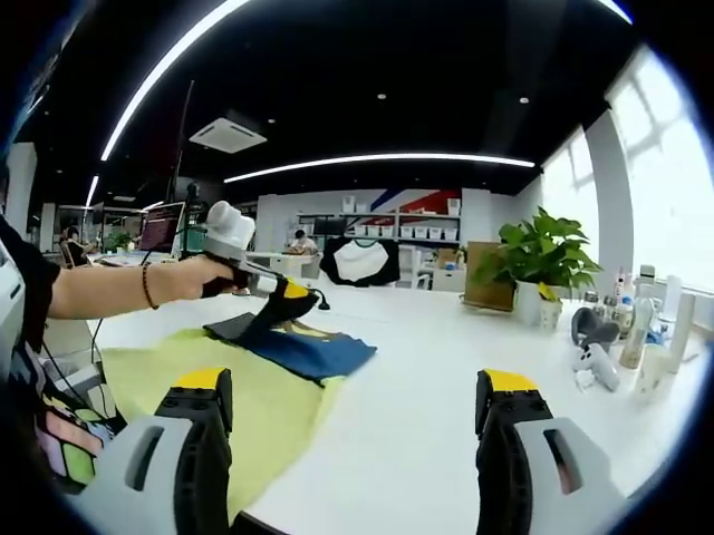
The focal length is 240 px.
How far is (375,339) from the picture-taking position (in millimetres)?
492

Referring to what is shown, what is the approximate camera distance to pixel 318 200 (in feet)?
18.946

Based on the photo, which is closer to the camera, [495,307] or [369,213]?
[495,307]

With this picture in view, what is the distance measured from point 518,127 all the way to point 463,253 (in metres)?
2.025

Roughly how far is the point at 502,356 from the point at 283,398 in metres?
0.405

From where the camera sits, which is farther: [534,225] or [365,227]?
[365,227]

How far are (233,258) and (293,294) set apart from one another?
115mm

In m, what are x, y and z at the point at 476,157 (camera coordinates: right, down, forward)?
(1.999, -1.787, 3.171)

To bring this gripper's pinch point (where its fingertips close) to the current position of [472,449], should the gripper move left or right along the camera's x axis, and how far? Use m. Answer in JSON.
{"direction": "right", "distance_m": 0.108}

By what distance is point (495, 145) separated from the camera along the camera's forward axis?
9.466 feet

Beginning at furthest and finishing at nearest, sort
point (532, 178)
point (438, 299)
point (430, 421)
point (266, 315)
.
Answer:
point (532, 178)
point (438, 299)
point (266, 315)
point (430, 421)

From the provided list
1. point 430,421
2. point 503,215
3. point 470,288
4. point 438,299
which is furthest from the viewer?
point 503,215

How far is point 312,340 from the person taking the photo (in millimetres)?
448

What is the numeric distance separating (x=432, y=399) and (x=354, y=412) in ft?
0.349

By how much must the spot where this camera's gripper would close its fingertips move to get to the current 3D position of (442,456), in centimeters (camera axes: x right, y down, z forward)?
(7.4, 12.9, 3.3)

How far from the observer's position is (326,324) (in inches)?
22.36

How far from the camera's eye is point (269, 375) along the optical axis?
305 millimetres

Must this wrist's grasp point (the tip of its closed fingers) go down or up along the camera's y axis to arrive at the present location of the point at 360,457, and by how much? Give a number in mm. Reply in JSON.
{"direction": "down", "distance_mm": 124}

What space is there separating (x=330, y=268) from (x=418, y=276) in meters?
1.550

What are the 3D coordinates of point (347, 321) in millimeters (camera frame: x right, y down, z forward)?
(-18, 144, 608)

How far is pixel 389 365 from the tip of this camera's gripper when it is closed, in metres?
0.270

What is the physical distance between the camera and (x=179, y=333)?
14.87 inches

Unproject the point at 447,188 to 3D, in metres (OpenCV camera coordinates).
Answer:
(2.142, -1.792, 4.893)

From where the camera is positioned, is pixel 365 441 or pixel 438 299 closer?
pixel 365 441

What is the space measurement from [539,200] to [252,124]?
4.896 metres

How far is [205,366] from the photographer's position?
0.291 metres

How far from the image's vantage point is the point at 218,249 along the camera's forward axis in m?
0.286
